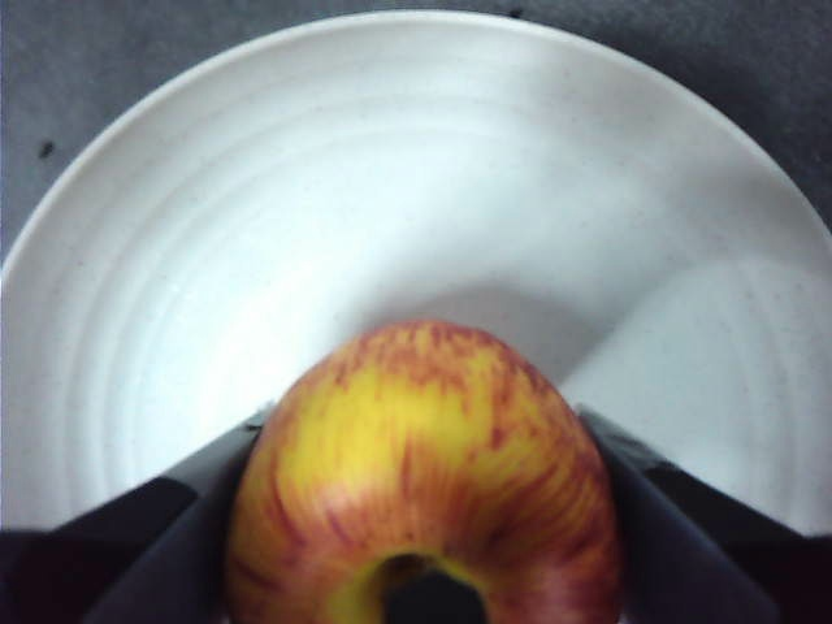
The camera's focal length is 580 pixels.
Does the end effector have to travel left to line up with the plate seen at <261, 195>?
Yes.
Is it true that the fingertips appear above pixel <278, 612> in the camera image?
Yes.
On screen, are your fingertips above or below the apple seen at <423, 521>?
Above.
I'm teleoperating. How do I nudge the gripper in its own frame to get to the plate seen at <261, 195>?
Left by 37 millimetres; up by 49 millimetres; forward by 17 millimetres.
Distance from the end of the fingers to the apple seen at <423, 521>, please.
Roughly 56 millimetres.
